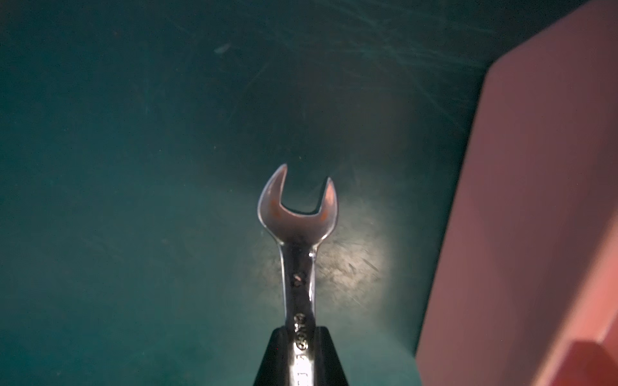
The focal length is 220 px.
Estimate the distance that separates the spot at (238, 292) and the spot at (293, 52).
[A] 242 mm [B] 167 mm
[B] 167 mm
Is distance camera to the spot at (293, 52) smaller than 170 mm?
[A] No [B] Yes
[B] Yes
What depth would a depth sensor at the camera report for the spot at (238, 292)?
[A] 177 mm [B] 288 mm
[A] 177 mm
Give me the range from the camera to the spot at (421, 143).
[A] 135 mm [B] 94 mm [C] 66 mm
[A] 135 mm
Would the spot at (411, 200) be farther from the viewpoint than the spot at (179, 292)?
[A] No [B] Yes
[A] No
